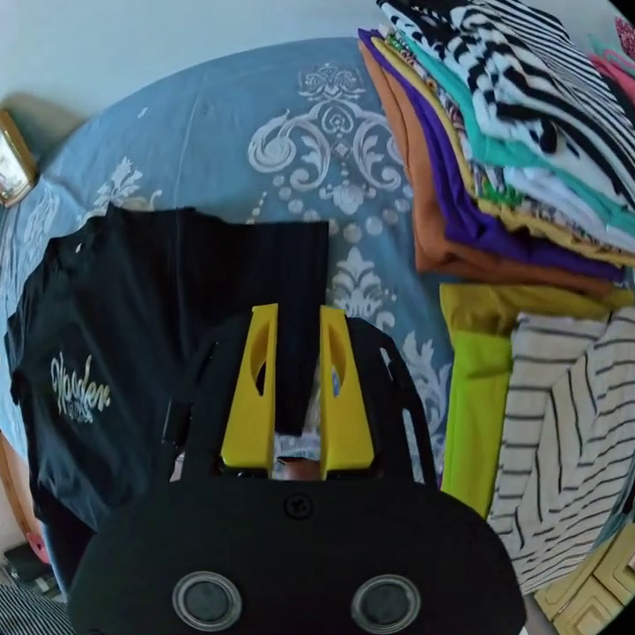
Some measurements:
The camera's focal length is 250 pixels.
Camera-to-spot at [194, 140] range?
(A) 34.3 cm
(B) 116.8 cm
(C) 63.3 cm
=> A
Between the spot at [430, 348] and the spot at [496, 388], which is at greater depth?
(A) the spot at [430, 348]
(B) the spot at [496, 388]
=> A
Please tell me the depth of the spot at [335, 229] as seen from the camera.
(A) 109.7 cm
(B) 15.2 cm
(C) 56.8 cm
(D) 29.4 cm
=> D
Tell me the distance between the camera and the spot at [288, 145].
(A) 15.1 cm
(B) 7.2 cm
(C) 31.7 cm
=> C
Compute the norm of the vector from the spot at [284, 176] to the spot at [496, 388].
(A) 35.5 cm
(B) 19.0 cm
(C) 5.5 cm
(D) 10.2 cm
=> A
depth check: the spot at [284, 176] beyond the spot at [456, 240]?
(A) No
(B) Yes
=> B
